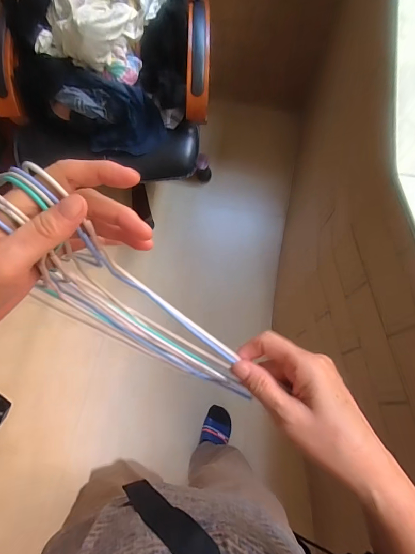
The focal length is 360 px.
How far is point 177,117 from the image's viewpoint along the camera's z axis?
1.072m

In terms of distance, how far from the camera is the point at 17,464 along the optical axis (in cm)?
114.4

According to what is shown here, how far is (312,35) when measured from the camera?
4.017 feet

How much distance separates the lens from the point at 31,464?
1151 mm

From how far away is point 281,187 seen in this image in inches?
59.30

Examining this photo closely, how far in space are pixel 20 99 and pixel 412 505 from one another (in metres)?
1.223

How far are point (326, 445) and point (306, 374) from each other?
0.169ft

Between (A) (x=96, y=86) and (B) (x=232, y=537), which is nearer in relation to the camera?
(B) (x=232, y=537)

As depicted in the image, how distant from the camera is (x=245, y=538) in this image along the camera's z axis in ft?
1.157

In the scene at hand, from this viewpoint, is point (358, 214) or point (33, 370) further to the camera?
point (33, 370)

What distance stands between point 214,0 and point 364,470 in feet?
5.006

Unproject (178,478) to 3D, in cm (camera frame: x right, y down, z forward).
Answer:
(-9.6, 67.5, 119.3)

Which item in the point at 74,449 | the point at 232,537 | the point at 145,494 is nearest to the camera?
the point at 232,537

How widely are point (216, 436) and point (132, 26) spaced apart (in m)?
1.226

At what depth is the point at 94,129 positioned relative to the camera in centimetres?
101.8

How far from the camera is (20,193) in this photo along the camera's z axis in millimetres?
217

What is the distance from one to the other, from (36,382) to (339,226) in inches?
44.88

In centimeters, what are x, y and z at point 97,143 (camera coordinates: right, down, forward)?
(-32.0, -38.7, 103.5)

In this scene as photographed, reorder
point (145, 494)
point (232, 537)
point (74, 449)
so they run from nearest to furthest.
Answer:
point (232, 537) < point (145, 494) < point (74, 449)

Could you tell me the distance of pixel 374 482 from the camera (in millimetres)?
260

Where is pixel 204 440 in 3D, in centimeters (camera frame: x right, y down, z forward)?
(-1.0, 53.1, 115.7)

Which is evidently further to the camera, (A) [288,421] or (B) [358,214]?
(B) [358,214]

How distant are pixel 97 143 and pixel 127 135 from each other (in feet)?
0.291
